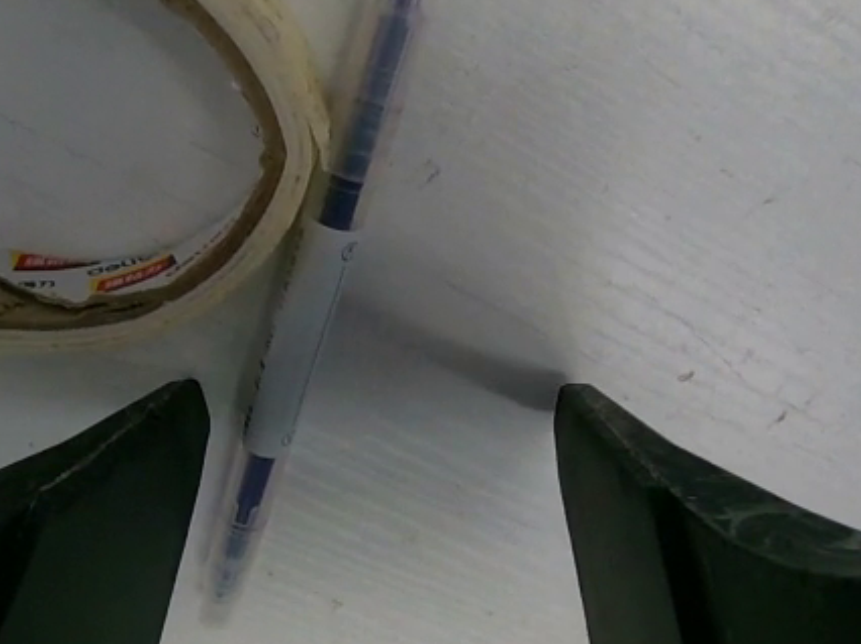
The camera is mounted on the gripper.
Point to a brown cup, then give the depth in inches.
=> no brown cup in view
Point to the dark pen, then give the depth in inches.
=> 330,223, 5.0 inches
